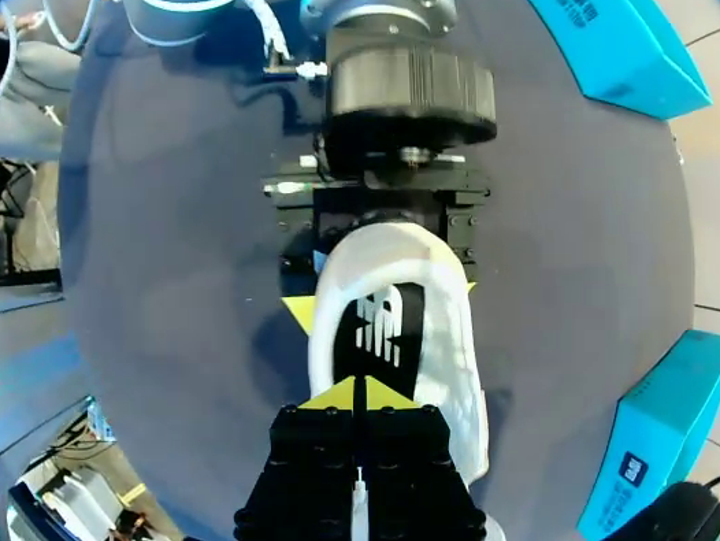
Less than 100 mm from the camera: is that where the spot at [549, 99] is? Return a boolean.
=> False
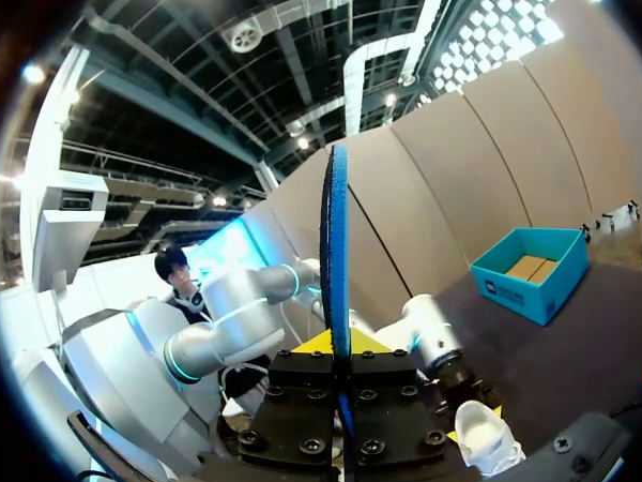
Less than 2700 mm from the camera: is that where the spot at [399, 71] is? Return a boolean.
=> False
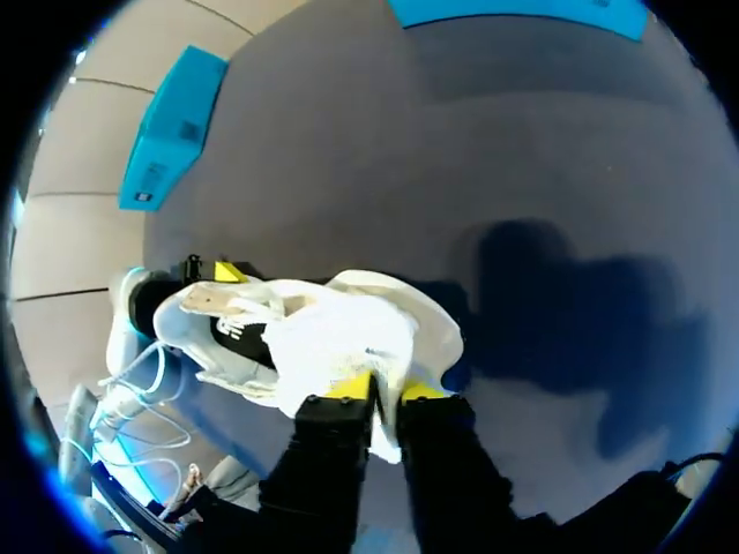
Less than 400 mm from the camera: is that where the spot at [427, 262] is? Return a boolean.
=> True
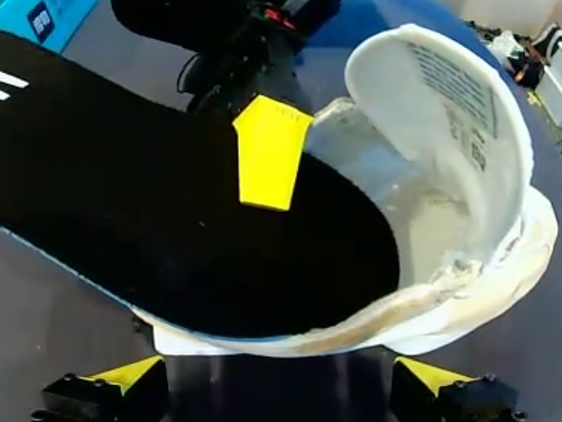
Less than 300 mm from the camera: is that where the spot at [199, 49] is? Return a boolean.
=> True
